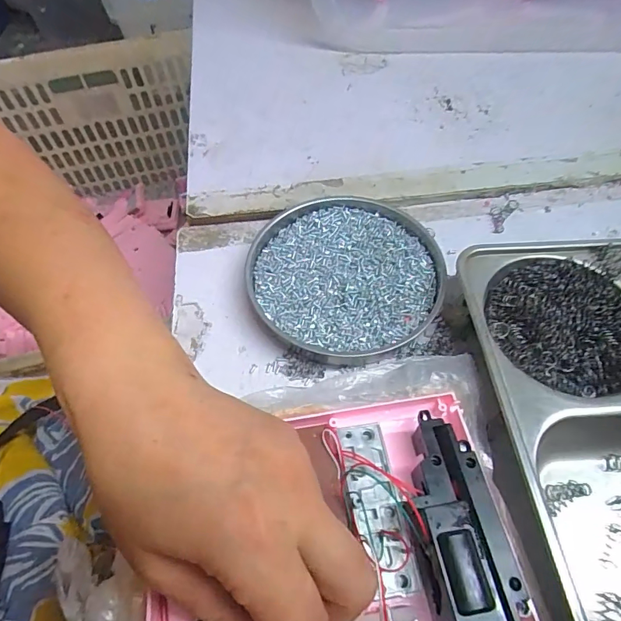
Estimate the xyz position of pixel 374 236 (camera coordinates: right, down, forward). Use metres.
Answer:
(0.049, -0.057, 0.335)

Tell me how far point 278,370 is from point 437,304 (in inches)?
4.57

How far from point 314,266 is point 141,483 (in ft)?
0.655

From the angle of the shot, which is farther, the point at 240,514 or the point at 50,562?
the point at 50,562

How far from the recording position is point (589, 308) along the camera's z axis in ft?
0.881

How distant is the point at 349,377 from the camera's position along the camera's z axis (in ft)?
0.825

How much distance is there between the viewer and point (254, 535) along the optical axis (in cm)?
14.3

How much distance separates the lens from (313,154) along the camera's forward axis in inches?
15.72

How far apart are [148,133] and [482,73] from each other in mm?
1007

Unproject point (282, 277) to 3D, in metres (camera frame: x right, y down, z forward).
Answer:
(-0.020, -0.024, 0.313)

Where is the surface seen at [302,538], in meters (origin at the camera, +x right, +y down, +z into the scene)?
(-0.003, 0.080, 0.154)

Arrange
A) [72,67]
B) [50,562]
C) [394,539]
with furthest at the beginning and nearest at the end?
[72,67], [50,562], [394,539]

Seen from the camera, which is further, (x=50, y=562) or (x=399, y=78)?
(x=399, y=78)

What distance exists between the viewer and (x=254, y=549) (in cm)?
14.2

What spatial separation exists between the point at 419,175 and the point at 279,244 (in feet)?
0.474

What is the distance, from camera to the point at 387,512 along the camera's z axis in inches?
8.34

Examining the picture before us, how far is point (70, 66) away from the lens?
103.0 cm

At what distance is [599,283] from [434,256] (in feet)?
0.342

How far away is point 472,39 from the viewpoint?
50.7 cm

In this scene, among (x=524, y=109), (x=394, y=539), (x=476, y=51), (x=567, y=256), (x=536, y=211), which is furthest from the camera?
(x=476, y=51)

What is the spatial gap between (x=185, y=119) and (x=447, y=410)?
1226mm

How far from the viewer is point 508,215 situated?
0.358m

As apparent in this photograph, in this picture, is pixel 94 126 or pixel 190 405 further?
pixel 94 126
